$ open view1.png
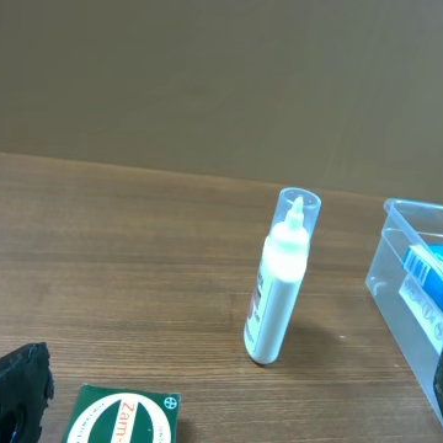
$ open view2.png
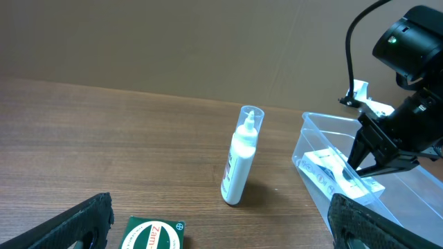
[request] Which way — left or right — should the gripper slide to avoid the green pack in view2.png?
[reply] Right.
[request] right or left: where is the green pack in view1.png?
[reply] Left.
